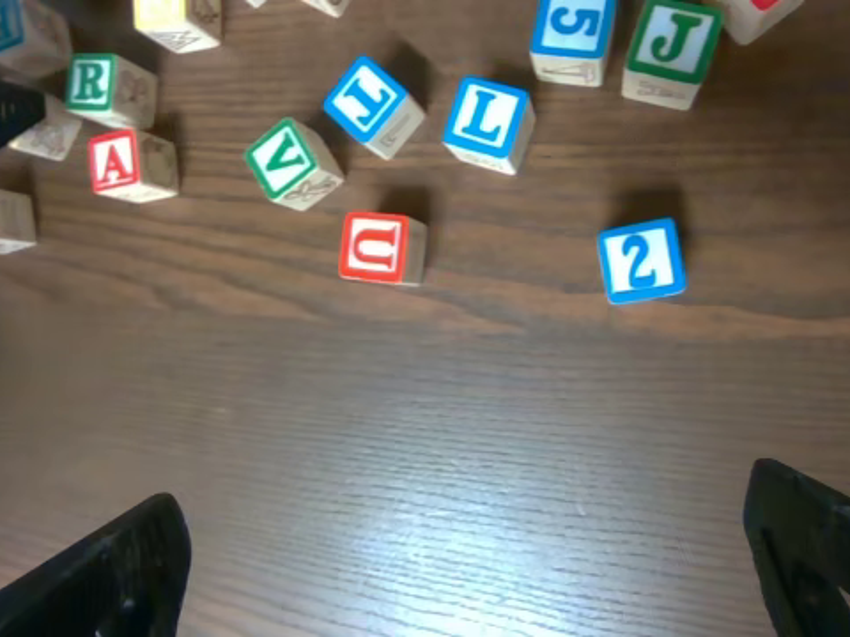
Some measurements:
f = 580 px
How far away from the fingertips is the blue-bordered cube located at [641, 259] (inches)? 6.4
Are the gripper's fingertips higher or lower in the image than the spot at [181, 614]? higher
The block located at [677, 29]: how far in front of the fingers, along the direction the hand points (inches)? 7.0
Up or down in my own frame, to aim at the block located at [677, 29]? up
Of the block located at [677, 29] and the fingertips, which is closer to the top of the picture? the block located at [677, 29]
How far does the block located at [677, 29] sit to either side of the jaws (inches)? 3.5 right
